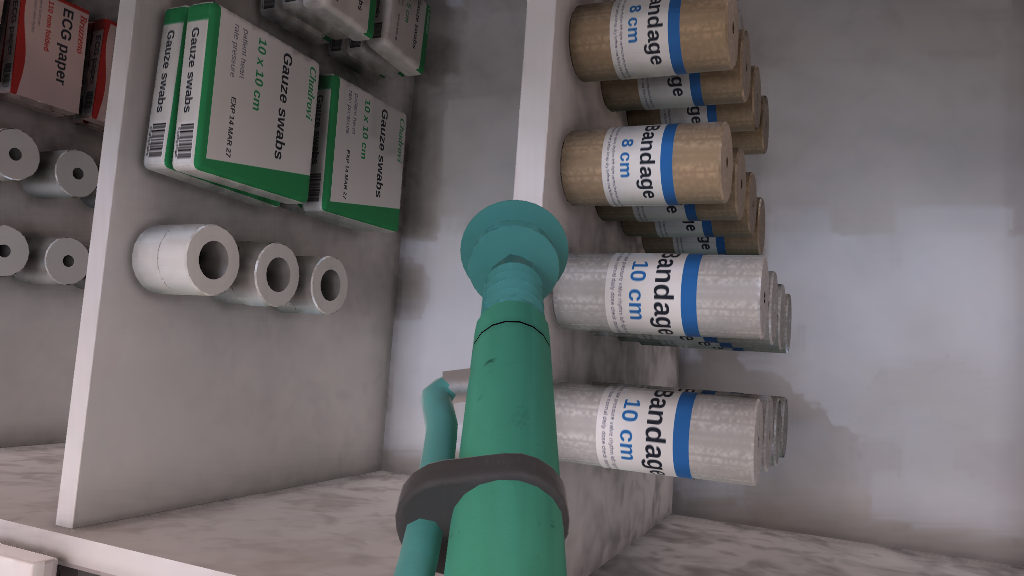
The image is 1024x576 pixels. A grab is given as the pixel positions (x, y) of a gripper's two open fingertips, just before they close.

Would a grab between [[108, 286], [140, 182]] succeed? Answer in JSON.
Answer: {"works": false, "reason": "misses"}

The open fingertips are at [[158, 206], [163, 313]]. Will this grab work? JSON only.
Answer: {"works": true}

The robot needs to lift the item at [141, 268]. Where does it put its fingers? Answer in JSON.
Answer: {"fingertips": [[178, 209], [178, 309]]}

